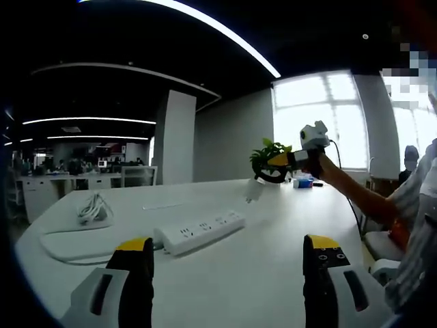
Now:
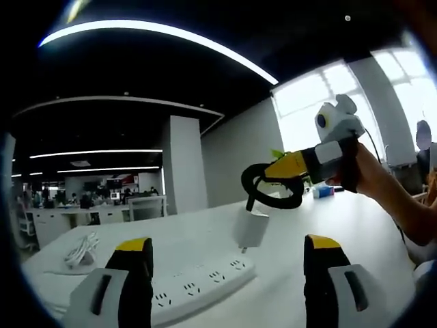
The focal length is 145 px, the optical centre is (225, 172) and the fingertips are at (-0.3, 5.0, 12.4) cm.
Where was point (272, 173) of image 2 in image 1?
[271, 162]
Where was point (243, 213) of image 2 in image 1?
[251, 181]
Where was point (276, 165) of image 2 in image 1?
[274, 158]
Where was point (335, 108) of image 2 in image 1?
[312, 129]
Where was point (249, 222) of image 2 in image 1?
[254, 186]
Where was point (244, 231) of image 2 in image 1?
[250, 191]
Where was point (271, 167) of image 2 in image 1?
[271, 159]
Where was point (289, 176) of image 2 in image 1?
[280, 164]
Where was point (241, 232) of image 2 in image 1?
[248, 191]
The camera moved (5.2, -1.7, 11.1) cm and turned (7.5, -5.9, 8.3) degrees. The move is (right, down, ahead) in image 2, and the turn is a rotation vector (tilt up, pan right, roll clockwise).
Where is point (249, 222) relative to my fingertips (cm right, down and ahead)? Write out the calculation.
Same point in image 1: (254, 186)
Lens distortion: too large to triangulate
Depth ≈ 16.7 cm
Right of the camera ≈ 2.9 cm
Down from the camera ≈ 6.0 cm
Offset = (right, down, depth) − fingertips = (2.9, 6.0, 16.7) − (-0.3, 5.0, 12.4) = (3.2, 1.0, 4.3) cm
Would the fingertips close on that exact spot? no
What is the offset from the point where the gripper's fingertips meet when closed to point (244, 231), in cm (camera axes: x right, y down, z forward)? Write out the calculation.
Same point in image 1: (250, 191)
Lens distortion: too large to triangulate
Depth ≈ 16.8 cm
Right of the camera ≈ 2.4 cm
Down from the camera ≈ 7.3 cm
Offset = (right, down, depth) − fingertips = (2.4, 7.3, 16.8) − (-0.3, 5.0, 12.4) = (2.7, 2.3, 4.4) cm
Would the fingertips close on that exact spot? no
